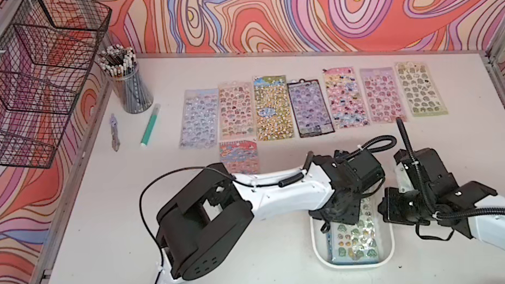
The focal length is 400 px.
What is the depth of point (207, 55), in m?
1.259
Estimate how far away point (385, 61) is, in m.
1.193
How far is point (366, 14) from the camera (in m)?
1.165
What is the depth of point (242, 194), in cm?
51.2
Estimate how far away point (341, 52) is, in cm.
126.6
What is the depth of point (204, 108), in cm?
109.6
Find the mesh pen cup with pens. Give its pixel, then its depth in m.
(117, 62), 0.994 m
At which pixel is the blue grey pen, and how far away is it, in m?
(113, 122), 1.057 m
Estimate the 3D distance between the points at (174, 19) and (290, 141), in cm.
49.7
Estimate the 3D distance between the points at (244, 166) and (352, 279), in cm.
35.0
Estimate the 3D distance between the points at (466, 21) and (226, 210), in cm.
98.7
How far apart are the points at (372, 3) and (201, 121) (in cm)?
58.1
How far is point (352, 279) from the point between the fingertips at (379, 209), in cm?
15.5
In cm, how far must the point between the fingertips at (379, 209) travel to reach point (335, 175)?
28.3
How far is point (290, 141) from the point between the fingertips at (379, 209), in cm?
28.4
